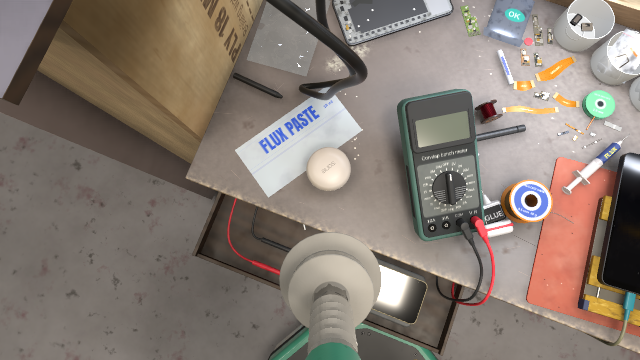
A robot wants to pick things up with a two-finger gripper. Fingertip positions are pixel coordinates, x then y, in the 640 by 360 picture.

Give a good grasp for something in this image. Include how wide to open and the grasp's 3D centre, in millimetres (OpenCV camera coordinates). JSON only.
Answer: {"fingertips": [[514, 175], [532, 230]], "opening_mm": 71, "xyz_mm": [252, 28, 522]}

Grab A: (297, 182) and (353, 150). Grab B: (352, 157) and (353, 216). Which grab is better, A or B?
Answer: A

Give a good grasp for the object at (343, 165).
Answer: [[299, 171], [357, 169]]

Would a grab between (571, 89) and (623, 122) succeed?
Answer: Yes

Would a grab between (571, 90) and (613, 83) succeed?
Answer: No

